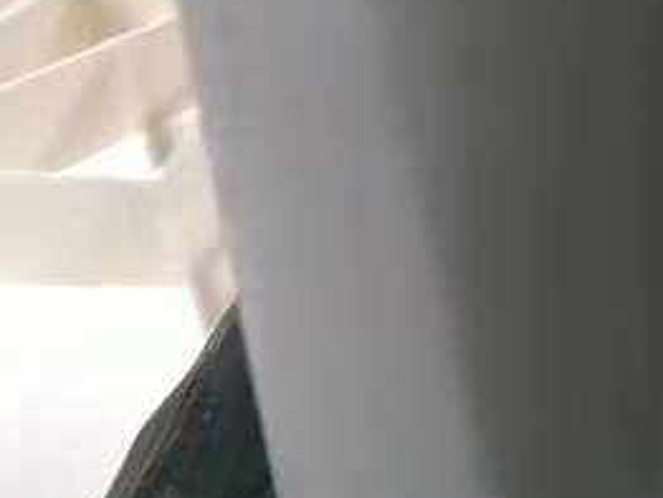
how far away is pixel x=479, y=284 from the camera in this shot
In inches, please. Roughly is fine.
Approximately 2 in
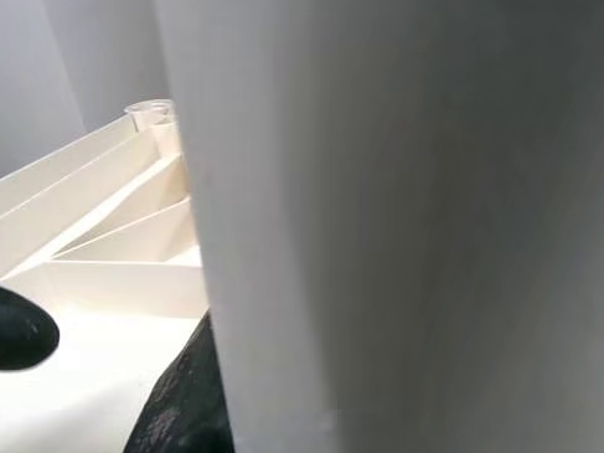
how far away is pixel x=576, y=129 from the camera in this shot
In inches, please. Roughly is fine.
Approximately 2 in
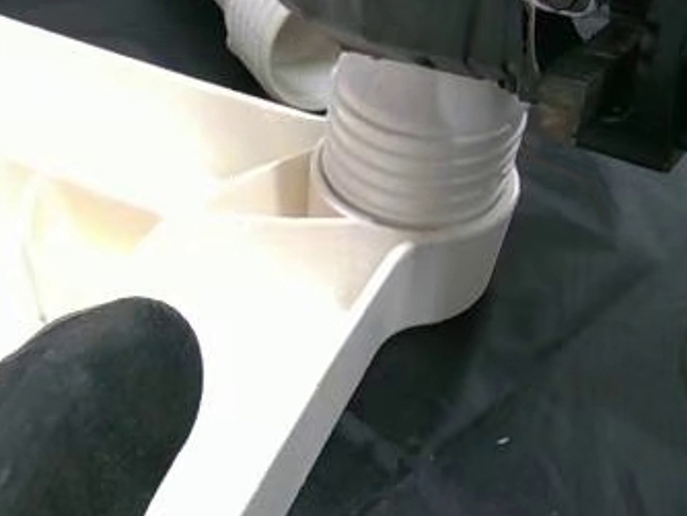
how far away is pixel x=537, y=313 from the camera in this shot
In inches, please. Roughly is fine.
Approximately 9 in
